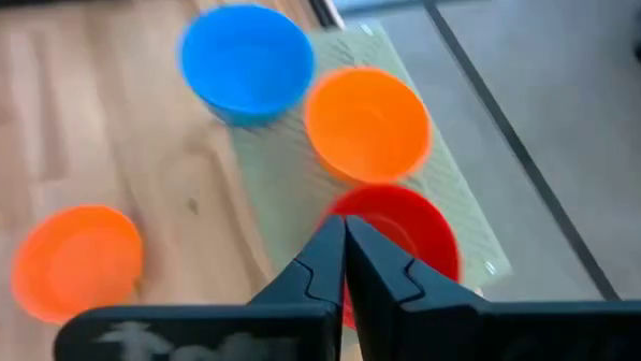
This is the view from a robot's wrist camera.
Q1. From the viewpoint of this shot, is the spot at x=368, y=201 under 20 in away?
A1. yes

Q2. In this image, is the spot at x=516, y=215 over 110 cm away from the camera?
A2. yes

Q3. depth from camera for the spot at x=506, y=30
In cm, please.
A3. It's 204.1 cm away.

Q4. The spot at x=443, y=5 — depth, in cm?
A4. Estimated at 202.2 cm.

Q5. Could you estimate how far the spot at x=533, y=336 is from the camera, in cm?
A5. Its depth is about 3.5 cm.

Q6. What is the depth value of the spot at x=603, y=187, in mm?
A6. Maybe 1724 mm.

